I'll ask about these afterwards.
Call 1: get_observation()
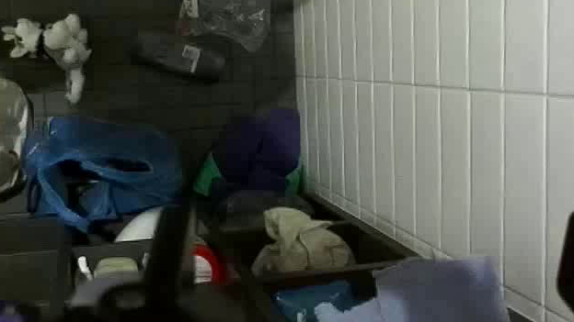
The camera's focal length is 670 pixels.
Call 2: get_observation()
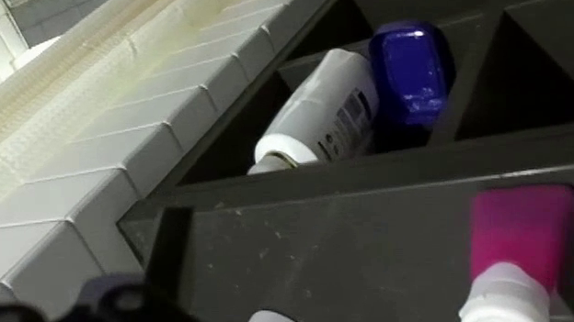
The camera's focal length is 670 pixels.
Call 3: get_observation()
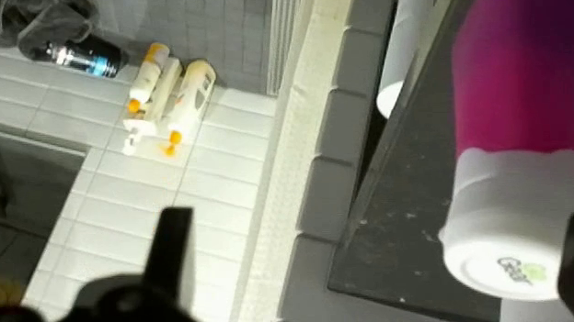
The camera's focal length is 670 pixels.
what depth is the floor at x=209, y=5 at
roughly 1722mm
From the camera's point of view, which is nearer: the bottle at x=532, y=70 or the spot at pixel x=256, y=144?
the bottle at x=532, y=70
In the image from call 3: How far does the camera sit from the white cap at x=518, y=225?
roughly 174mm
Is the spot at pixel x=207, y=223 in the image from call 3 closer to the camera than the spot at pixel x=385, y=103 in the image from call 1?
no
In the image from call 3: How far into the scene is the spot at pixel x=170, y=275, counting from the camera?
roughly 123mm
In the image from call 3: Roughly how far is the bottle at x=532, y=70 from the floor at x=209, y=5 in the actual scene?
roughly 1594mm
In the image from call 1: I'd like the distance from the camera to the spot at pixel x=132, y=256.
roughly 1128mm
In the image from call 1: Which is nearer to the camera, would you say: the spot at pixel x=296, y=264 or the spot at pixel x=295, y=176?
the spot at pixel x=296, y=264
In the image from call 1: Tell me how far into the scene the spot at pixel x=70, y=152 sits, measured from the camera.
roughly 1240mm
